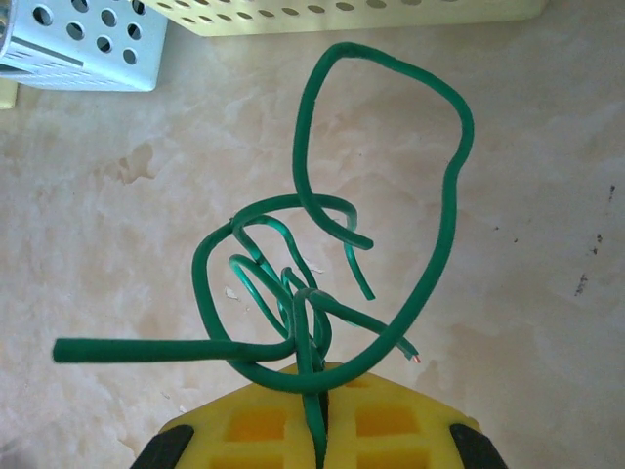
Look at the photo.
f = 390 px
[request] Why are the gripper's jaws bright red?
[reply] They aren't red, they're yellow with black parts.
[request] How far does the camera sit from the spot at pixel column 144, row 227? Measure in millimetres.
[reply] 263
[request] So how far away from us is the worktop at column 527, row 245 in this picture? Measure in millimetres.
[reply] 140
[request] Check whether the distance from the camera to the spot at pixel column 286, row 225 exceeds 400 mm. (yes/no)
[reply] No.
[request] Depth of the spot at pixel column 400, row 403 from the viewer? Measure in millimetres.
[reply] 71
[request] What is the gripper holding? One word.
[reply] Wire
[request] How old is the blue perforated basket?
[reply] Can't tell from the photo.
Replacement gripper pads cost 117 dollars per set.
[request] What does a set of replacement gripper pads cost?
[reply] A set costs 117 dollars.
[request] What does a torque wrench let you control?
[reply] It lets you control how tightly a bolt or nut is turned.
